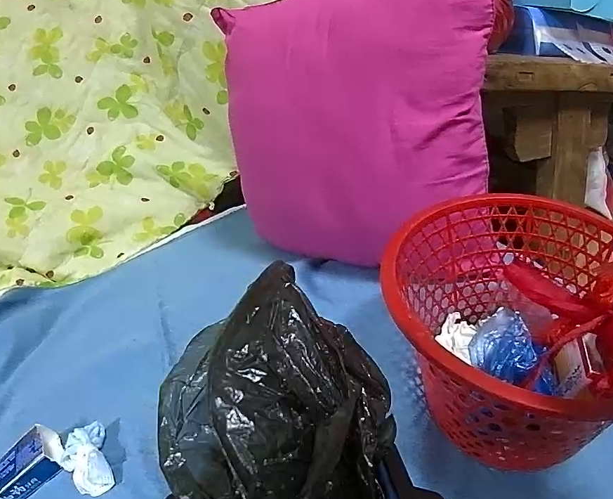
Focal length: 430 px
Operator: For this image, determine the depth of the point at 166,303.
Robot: 60.4 centimetres
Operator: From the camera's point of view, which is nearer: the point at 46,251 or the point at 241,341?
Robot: the point at 241,341
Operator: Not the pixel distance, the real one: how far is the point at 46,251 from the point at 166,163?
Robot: 34.0 centimetres
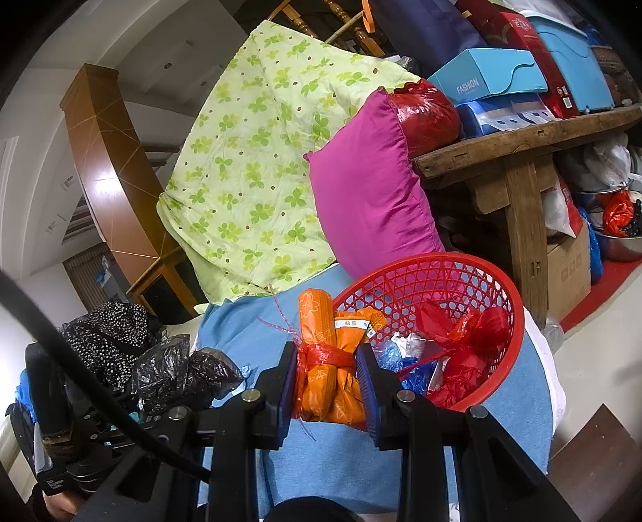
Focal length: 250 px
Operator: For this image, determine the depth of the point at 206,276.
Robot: 131.3 centimetres
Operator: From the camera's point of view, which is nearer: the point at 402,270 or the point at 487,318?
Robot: the point at 487,318
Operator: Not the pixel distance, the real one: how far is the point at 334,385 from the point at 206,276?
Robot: 139.3 centimetres
